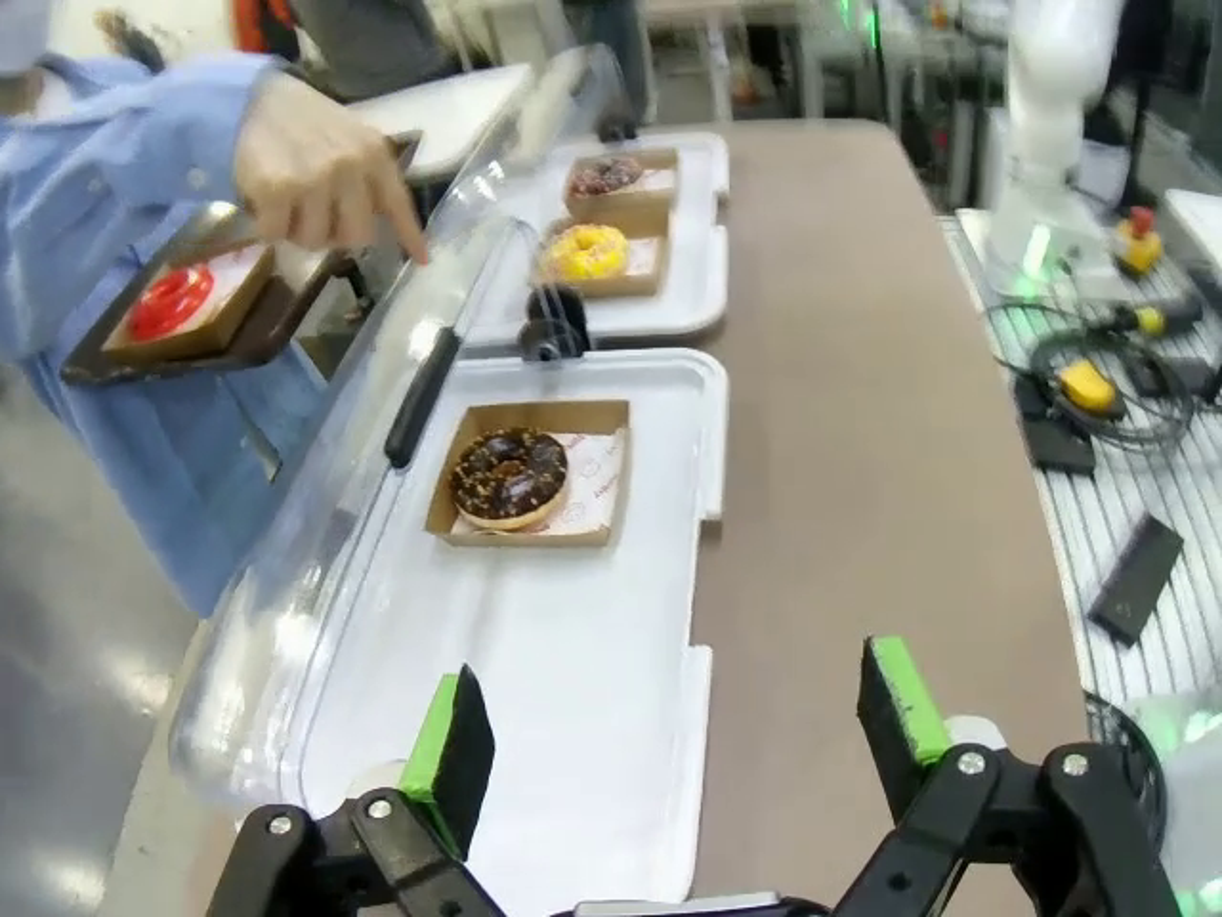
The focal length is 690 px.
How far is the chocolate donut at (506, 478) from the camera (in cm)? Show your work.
Real span ≈ 9.1 cm
Edge pixels: (449, 479), (566, 479)
Span in the image = 566 − 449 = 117 px
Depth = focal length × real span ÷ span in the image = 690 × 9.1 ÷ 117 = 53.7 cm
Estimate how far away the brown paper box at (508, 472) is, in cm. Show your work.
Real span ≈ 14.9 cm
Edge pixels: (440, 472), (629, 472)
Span in the image = 629 − 440 = 189 px
Depth = focal length × real span ÷ span in the image = 690 × 14.9 ÷ 189 = 54.4 cm
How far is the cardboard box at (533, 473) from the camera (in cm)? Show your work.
Real span ≈ 14.7 cm
Edge pixels: (440, 473), (627, 473)
Span in the image = 627 − 440 = 187 px
Depth = focal length × real span ÷ span in the image = 690 × 14.7 ÷ 187 = 54.2 cm
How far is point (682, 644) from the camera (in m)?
0.420
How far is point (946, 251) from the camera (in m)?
0.681
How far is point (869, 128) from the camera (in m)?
0.918
